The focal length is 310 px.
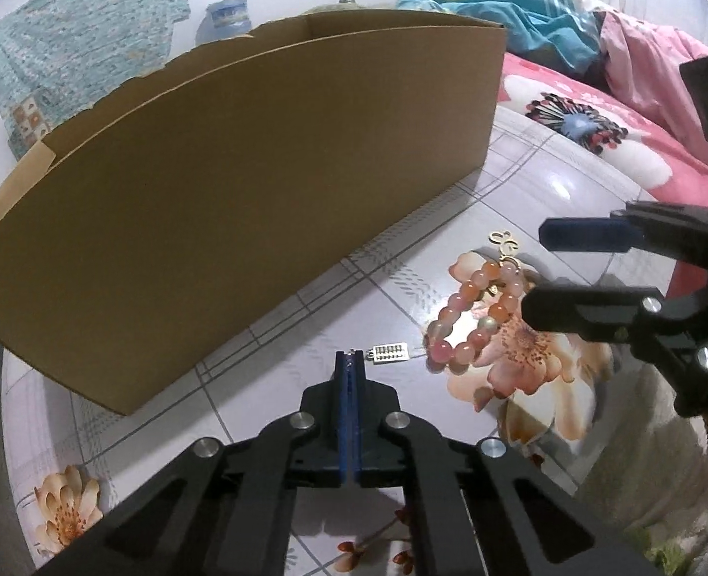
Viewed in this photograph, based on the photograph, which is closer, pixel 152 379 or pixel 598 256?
pixel 152 379

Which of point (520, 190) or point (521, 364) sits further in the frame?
point (520, 190)

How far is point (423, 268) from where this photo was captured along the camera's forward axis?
15.9 cm

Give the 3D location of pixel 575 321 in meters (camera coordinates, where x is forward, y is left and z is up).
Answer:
(0.083, -0.075, -0.011)

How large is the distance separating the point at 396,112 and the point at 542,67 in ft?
1.758

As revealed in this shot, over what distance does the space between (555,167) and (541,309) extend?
17.8cm

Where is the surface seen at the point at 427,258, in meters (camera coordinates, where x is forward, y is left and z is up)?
(0.162, -0.040, 0.016)

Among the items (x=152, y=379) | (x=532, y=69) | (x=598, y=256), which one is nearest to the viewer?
(x=152, y=379)

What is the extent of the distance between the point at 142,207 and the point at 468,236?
0.536ft

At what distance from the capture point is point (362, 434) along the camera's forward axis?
77 mm

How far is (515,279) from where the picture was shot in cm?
15.0

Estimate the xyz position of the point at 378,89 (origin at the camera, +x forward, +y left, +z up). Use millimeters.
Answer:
(101, -10, 77)

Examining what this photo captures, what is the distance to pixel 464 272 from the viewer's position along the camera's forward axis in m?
0.156

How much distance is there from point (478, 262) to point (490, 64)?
12.4cm

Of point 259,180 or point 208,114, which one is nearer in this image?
point 208,114

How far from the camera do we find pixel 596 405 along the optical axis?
10.4 cm

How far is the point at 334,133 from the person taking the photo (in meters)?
0.103

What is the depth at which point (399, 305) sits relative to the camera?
147 mm

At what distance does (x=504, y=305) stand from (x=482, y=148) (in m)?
0.126

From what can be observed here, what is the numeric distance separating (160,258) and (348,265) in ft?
0.321

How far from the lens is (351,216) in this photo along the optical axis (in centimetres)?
14.5

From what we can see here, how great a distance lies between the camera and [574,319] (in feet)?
0.274

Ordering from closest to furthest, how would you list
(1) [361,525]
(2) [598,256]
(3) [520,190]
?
(1) [361,525] < (2) [598,256] < (3) [520,190]
